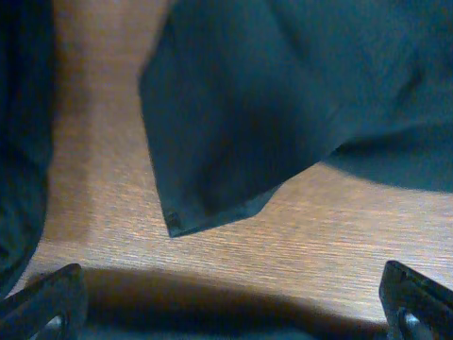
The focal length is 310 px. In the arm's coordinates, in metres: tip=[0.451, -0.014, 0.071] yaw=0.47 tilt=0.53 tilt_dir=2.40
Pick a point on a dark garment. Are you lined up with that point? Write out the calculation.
Dark garment: pixel (380, 88)
Going straight down, the gripper lands at: (262, 235)
Gap right in the picture ~ 0.063 m
Gap up in the picture ~ 0.080 m
Picture right, in the arm's axes = (cos(yaw), sin(yaw)) = (cos(0.47), sin(0.47)) = (0.892, 0.453)
Picture up, in the arm's axes = (-sin(yaw), cos(yaw)) = (-0.453, 0.892)
Move = gap right * picture right + gap up * picture up = 0.063 * (0.892, 0.453) + 0.080 * (-0.453, 0.892) = (0.020, 0.100) m
Goal = tip + move = (0.451, -0.014) + (0.020, 0.100) = (0.471, 0.086) m
Length of the move = sqrt(0.020**2 + 0.100**2) = 0.102 m
Lined up (within 0.02 m)? 0.102 >= 0.02, so no
